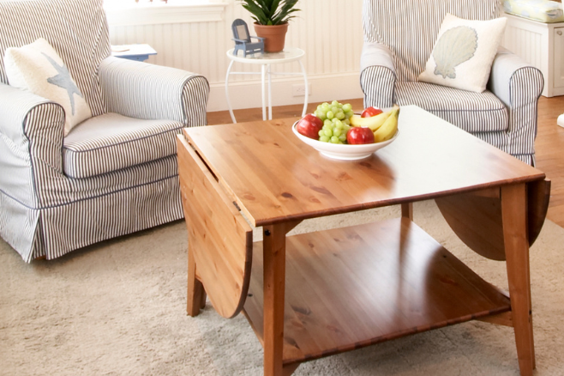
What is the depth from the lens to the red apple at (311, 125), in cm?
254.5
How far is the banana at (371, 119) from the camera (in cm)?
252.0
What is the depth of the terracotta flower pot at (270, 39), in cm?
406.2
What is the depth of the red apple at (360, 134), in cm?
242.8
